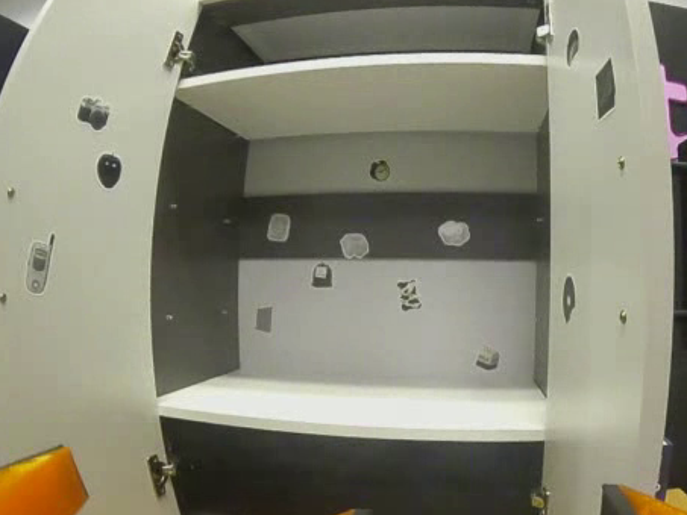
Please determine whether the surface at 408,238 is closer to the camera than the surface at 291,394.
No
Range to the surface at 190,184?
23.9 inches
Guess how far the surface at 408,118 is from the lens.
27.1 inches
which is nearer, the surface at 507,502 or the surface at 366,209
The surface at 507,502
Estimate the distance between the camera and the surface at 464,314.
28.4 inches
Between the surface at 366,209 and the surface at 190,184, what's the distance?
11.2 inches
